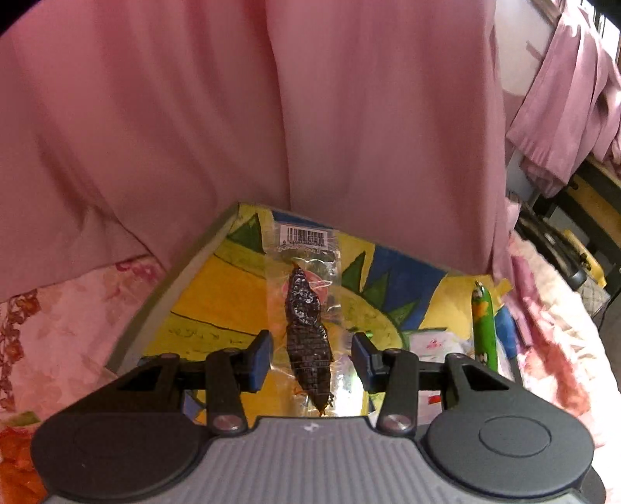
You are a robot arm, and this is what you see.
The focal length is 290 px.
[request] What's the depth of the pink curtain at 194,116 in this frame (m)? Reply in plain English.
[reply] 0.253 m, roughly.
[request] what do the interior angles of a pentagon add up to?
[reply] the interior angles of a pentagon add up to 540 degrees.
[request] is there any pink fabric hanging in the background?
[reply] yes, there's pink fabric hanging behind everything.
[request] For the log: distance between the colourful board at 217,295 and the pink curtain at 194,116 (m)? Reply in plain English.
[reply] I'd say 0.187 m.
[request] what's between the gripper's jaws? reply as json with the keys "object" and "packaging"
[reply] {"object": "long dark brown item", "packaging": "clear plastic"}
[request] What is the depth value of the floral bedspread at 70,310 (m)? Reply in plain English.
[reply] The depth is 0.191 m.
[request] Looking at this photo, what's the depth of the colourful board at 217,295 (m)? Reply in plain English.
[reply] Depth: 0.265 m.
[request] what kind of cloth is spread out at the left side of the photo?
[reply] pink floral fabric
